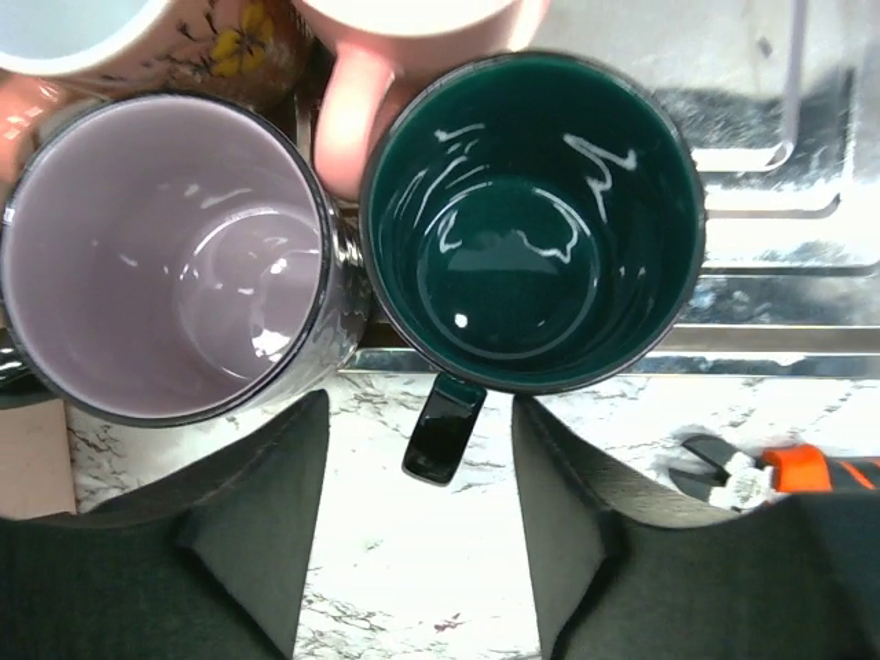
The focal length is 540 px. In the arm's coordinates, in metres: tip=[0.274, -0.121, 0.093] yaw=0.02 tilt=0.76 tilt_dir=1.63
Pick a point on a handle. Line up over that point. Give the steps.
Handle: at (444, 426)
Going straight down, the gripper lands at: (420, 403)
Offset right in the picture ≈ 0.007 m
Offset up in the picture ≈ -0.007 m
Picture right, in the arm's axes = (cos(yaw), sin(yaw)) = (cos(0.02), sin(0.02)) = (1.000, 0.020)
Picture up, in the arm's axes = (-sin(yaw), cos(yaw)) = (-0.020, 1.000)
Move = offset right × picture right + offset up × picture up = 0.007 × (1.000, 0.020) + (-0.007) × (-0.020, 1.000) = (0.007, -0.007) m
New position = tip + move = (0.274, -0.121) + (0.007, -0.007) = (0.281, -0.128) m
Distance to move = √(0.007² + (-0.007)²) = 0.010 m
Already lined up (within 0.02 m)? 0.010 < 0.02, so yes
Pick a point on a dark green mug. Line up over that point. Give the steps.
Dark green mug: at (532, 212)
Going straight down, the gripper lands at: (420, 403)
Offset right in the picture ≈ 0.039 m
Offset up in the picture ≈ 0.060 m
Picture right, in the arm's axes = (cos(yaw), sin(yaw)) = (cos(0.02), sin(0.02)) = (1.000, 0.020)
Picture up, in the arm's axes = (-sin(yaw), cos(yaw)) = (-0.020, 1.000)
Move = offset right × picture right + offset up × picture up = 0.039 × (1.000, 0.020) + 0.060 × (-0.020, 1.000) = (0.038, 0.061) m
New position = tip + move = (0.274, -0.121) + (0.038, 0.061) = (0.312, -0.060) m
Distance to move = √(0.038² + 0.061²) = 0.072 m
Already lined up (within 0.02 m)? 0.072 ≥ 0.02, so no
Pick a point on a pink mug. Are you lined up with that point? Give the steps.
Pink mug: at (387, 41)
Going straight down, the gripper lands at: (420, 403)
Offset right in the picture ≈ -0.005 m
Offset up in the picture ≈ 0.088 m
Picture right, in the arm's axes = (cos(yaw), sin(yaw)) = (cos(0.02), sin(0.02)) = (1.000, 0.020)
Picture up, in the arm's axes = (-sin(yaw), cos(yaw)) = (-0.020, 1.000)
Move = offset right × picture right + offset up × picture up = -0.005 × (1.000, 0.020) + 0.088 × (-0.020, 1.000) = (-0.007, 0.088) m
New position = tip + move = (0.274, -0.121) + (-0.007, 0.088) = (0.267, -0.033) m
Distance to move = √((-0.007)² + 0.088²) = 0.088 m
Lined up (within 0.02 m)? 0.088 ≥ 0.02, so no
